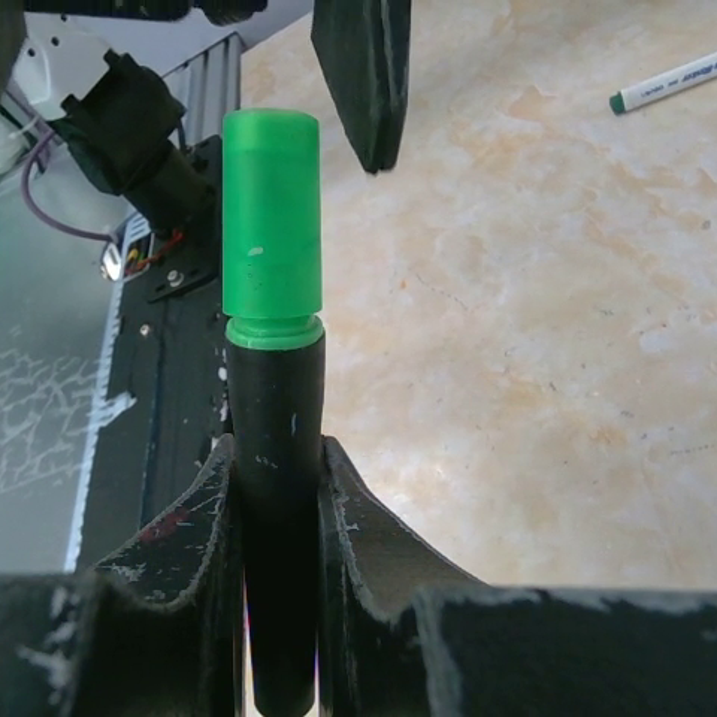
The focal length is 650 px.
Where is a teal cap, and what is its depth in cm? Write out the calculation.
Position in the image: (271, 194)
Endpoints: (272, 109), (272, 348)
Span in the image = 348 - 109 = 239 px
True span: about 3.4 cm
Depth = focal length * true span / span in the image = 650 * 3.4 / 239 = 9.2 cm
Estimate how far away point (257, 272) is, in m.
0.10
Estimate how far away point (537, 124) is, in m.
0.44
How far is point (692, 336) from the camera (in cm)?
30.7
